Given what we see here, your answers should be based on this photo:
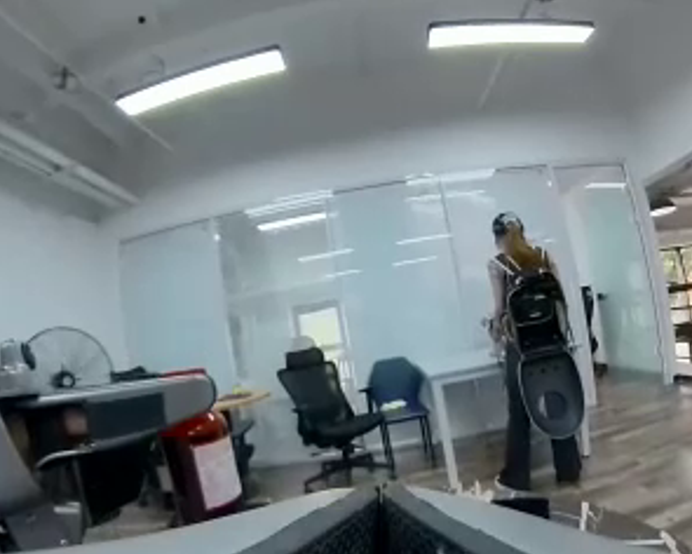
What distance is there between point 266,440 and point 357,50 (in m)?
3.65

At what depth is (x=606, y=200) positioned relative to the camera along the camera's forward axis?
10.112 ft

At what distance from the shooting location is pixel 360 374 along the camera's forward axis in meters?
2.99

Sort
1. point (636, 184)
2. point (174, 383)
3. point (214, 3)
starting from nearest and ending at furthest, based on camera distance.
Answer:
point (174, 383) < point (214, 3) < point (636, 184)

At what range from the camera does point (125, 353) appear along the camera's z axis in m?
3.23

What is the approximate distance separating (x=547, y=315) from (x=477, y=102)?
2530 millimetres

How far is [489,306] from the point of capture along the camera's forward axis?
2.93 metres

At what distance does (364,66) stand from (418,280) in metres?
2.16

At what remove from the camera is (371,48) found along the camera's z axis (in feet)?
9.94

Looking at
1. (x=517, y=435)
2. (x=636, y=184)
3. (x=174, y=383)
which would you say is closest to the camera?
(x=174, y=383)

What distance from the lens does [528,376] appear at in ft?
5.12

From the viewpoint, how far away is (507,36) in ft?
6.61

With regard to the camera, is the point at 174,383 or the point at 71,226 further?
the point at 71,226

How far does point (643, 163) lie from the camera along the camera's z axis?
2.85 metres

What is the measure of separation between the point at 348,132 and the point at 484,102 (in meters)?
1.37

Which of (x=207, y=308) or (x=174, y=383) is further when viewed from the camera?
(x=207, y=308)

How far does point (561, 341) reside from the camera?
1574 millimetres

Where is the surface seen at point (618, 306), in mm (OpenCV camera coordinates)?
(2970, 264, 3231)

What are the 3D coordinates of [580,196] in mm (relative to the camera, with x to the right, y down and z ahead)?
(2332, -869, 3114)

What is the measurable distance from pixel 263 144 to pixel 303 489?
3061 mm

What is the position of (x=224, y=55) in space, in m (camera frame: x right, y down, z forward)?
(-1.093, -1.959, 2.866)

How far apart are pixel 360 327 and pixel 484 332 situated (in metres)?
1.09
